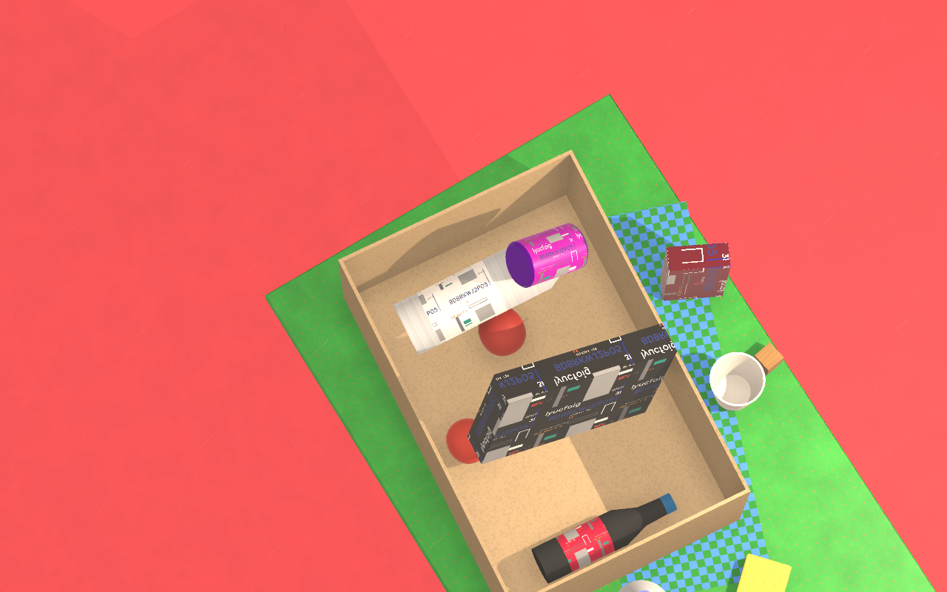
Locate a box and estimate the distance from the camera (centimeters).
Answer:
(570, 393), 499.6 centimeters

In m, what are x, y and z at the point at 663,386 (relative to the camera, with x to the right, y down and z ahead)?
(0.300, 0.143, 5.258)

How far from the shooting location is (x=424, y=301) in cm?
516.1

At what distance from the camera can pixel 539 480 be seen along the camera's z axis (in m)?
5.219

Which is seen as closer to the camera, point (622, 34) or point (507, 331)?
point (507, 331)

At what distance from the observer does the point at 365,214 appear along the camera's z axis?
601.2 cm

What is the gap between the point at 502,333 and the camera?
5202mm

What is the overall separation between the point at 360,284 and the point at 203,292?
2.560 feet

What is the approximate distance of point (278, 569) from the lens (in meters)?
5.843

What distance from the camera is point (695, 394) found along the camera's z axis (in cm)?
504.0

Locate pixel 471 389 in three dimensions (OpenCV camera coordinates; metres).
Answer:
(-0.003, 0.148, 5.257)

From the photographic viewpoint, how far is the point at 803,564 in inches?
204.23

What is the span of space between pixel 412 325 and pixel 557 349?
262 millimetres

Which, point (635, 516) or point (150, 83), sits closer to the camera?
point (635, 516)

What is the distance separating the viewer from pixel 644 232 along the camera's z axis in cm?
532.7

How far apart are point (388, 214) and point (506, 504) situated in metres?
0.955

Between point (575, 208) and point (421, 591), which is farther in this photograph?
point (421, 591)

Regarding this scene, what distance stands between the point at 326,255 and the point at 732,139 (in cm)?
76.9
